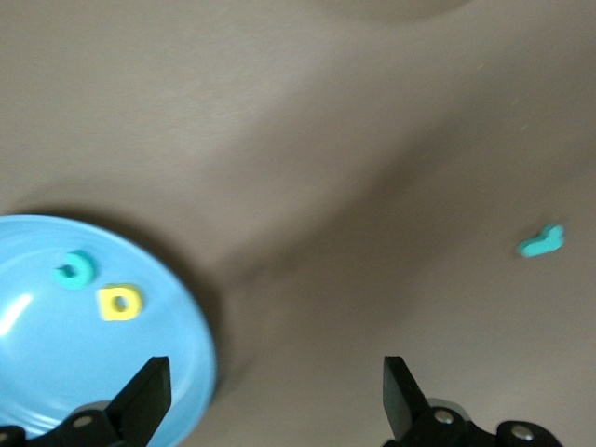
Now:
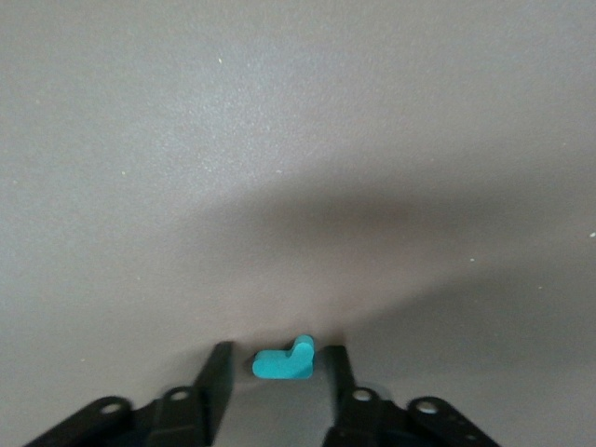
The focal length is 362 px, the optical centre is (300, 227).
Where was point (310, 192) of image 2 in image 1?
[544, 132]
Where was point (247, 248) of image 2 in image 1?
[507, 178]
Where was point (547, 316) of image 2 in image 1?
out of view
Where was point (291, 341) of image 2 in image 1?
[540, 228]
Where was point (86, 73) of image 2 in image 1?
[391, 95]
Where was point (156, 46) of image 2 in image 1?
[436, 65]
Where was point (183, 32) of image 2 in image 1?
[452, 51]
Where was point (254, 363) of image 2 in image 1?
[524, 247]
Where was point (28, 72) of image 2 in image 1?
[354, 105]
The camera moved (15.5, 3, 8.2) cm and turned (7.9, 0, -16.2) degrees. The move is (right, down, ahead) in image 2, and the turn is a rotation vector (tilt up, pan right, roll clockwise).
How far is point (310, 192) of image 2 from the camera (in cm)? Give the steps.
Same point in image 1: (544, 132)
Lens distortion: small
With the camera's turn undone = (544, 132) rotated by (-7.9, 0, 16.2) degrees = (550, 253)
Shift in x = 550 - 310 = 240 px
Pixels from centre = 550 - 300 = 250 px
Depth = (focal length * move right - pixels from centre * move ahead) / shift = (362 * 15.5 - 250 * 8.2) / 240 = (5611 - 2050) / 240 = 3561 / 240 = 14.8 cm
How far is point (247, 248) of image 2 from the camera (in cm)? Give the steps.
Same point in image 1: (507, 178)
Lens distortion: small
With the camera's turn undone = (507, 178) rotated by (-7.9, 0, 16.2) degrees = (506, 287)
Shift in x = 506 - 247 = 259 px
Pixels from centre = 506 - 300 = 206 px
Depth = (focal length * move right - pixels from centre * move ahead) / shift = (362 * 15.5 - 206 * 8.2) / 259 = (5611 - 1689.2) / 259 = 3921.8 / 259 = 15.1 cm
